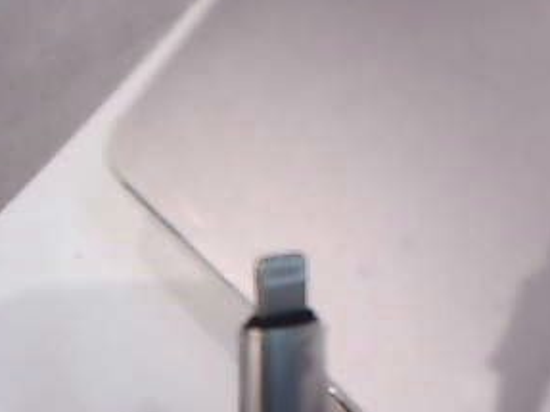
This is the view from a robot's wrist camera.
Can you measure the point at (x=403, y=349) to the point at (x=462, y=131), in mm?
Roughly 41 millimetres in a straight line.

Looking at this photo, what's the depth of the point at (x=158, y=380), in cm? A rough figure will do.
Around 20 centimetres.

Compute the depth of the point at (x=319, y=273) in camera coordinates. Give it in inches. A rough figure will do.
Estimated at 6 inches.

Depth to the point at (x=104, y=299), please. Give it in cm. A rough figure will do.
I'd estimate 21 centimetres.

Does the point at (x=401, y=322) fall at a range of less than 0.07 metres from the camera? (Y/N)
N

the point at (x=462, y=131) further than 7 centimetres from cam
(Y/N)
Y

